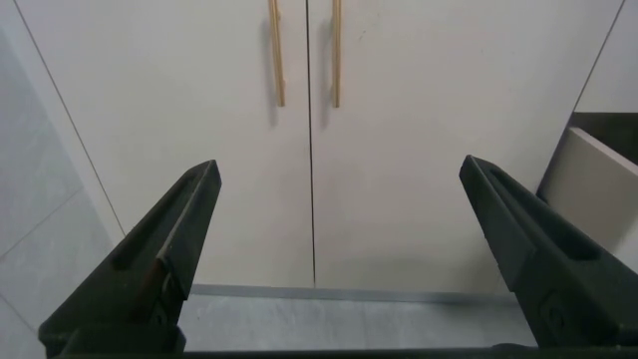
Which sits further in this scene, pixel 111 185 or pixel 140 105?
pixel 111 185

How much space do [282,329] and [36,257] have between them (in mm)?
513

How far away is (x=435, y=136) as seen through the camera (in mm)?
524

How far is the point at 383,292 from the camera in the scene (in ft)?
2.670

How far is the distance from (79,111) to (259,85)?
1.006 ft

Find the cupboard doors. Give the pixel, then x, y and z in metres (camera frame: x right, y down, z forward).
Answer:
(400, 150), at (0.140, -0.057, 0.541)

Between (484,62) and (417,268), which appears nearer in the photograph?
(484,62)

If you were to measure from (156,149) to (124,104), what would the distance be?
0.086 meters

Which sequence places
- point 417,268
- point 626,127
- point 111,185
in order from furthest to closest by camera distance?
point 417,268 > point 111,185 > point 626,127

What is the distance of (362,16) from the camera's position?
0.430m

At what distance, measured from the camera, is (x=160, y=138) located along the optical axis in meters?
0.548

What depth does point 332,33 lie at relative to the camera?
0.443 metres

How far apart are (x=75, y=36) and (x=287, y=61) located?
0.307 metres

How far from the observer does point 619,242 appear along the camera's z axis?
42.3 centimetres

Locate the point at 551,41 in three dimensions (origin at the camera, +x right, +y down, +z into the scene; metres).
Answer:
(0.322, -0.196, 0.437)

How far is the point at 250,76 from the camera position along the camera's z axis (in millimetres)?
482

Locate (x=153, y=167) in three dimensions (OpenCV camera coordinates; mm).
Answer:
(-293, -32, 581)

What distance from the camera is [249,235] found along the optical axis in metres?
0.667
